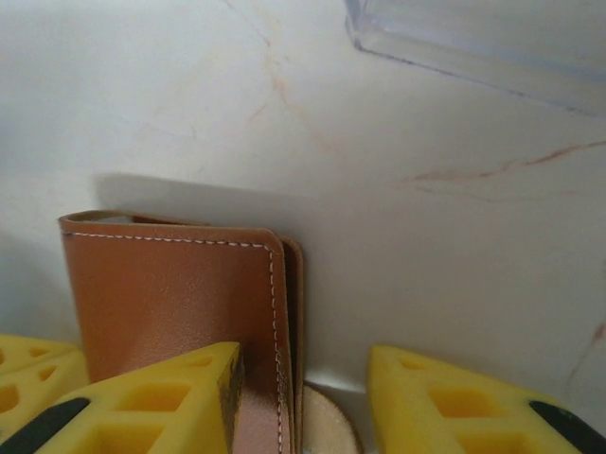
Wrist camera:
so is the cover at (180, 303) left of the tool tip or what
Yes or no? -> yes
